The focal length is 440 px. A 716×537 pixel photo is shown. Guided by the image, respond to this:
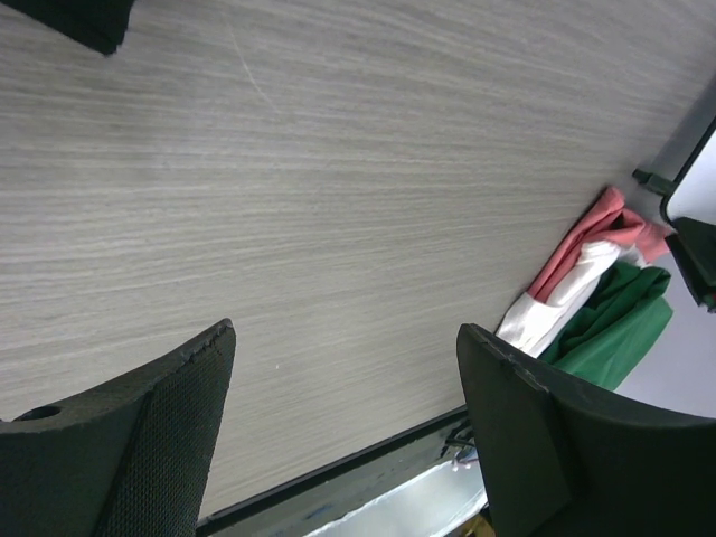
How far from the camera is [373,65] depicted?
212 millimetres

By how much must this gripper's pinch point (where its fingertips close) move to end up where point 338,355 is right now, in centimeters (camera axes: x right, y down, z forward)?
(-1.3, 4.8, 19.6)

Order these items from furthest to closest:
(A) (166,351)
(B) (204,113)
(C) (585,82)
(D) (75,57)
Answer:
(C) (585,82) > (A) (166,351) > (B) (204,113) > (D) (75,57)

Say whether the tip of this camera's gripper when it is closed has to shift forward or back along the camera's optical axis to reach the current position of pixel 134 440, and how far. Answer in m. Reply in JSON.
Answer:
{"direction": "back", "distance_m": 0.072}

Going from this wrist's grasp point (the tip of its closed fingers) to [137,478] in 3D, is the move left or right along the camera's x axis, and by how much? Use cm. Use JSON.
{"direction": "left", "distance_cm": 3.6}

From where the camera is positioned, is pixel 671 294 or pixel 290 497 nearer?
pixel 290 497

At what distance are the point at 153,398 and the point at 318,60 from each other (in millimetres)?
164

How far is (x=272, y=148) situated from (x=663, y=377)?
83.7 centimetres

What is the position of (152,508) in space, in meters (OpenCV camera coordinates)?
(-0.040, 0.046, 0.084)

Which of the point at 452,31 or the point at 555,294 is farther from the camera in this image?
the point at 555,294

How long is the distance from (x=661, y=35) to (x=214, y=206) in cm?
35.9

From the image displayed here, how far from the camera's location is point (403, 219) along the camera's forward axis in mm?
292

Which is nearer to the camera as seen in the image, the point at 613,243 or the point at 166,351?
the point at 166,351

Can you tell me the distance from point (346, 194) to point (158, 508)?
7.53 inches

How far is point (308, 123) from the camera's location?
0.694 feet

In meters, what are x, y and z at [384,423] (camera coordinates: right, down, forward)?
(0.027, 0.165, 0.475)

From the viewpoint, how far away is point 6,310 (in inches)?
7.22

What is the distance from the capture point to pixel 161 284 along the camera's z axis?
0.218 m

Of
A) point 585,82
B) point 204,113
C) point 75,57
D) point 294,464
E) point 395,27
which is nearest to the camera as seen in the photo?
point 75,57

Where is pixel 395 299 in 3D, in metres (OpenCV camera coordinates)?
(0.028, 0.022, 0.343)

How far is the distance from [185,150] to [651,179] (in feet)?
1.574

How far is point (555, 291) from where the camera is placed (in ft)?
1.497

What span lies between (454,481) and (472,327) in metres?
0.766

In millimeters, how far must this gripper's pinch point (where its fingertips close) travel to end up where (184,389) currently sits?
62

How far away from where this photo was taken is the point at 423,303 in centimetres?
37.2

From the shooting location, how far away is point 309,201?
240 mm

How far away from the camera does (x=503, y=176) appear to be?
32.8 cm
